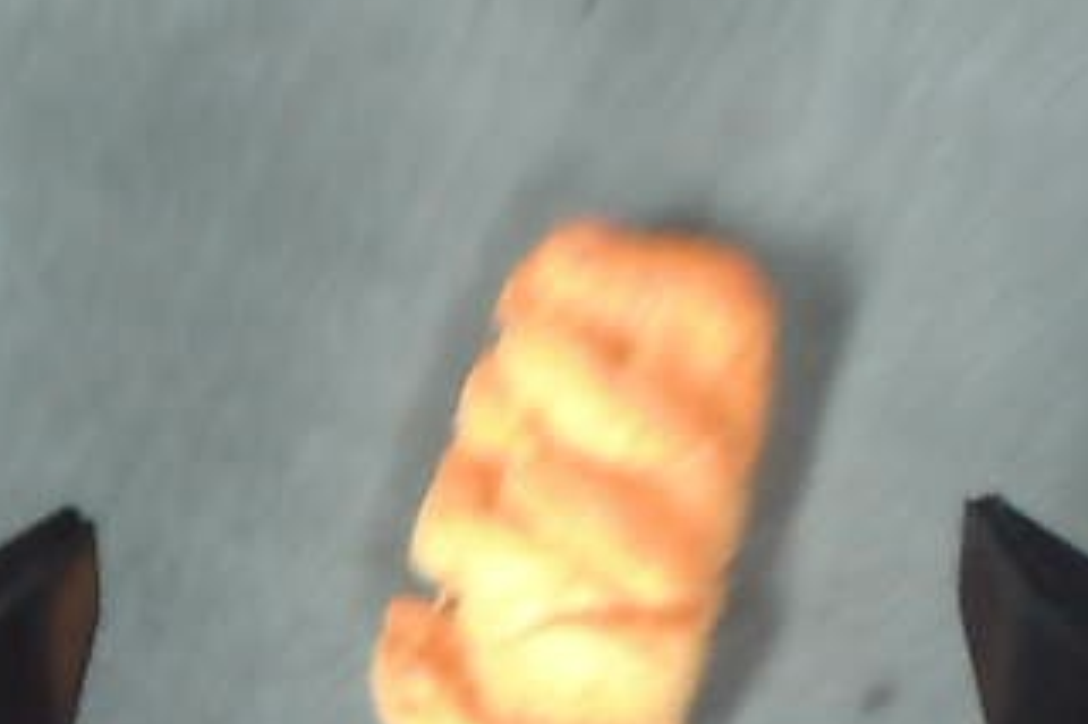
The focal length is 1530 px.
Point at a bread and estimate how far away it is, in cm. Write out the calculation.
Pixel: (586, 504)
Edges: (438, 472), (728, 556)
Span in the image = √((728 - 438)² + (556 - 472)²) = 302 px
Real span ≈ 5.7 cm
Distance from the camera = focal length × real span / span in the image = 1530 × 5.7 / 302 = 28.9 cm
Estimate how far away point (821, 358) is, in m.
0.315
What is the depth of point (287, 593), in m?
0.326
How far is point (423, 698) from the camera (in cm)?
27.0
